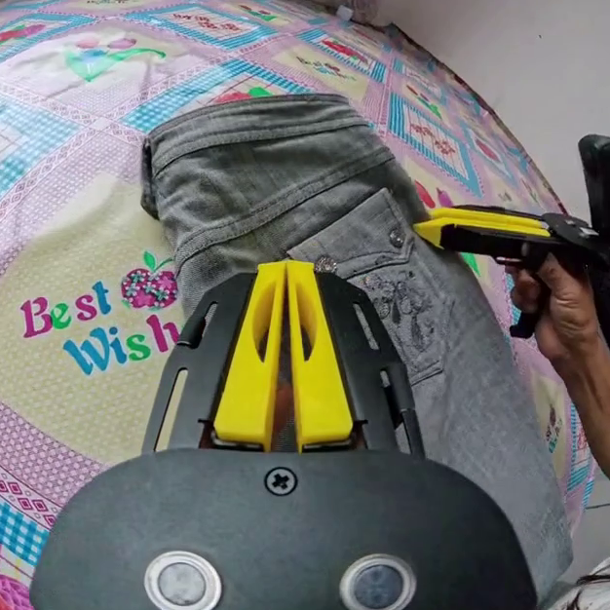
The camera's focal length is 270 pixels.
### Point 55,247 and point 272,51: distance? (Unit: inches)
Straight line: 18.6 inches.

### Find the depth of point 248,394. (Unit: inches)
It's 2.9 inches away.

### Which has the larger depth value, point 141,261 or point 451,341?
It's point 451,341.

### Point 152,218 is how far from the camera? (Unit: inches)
It's 6.3 inches away.

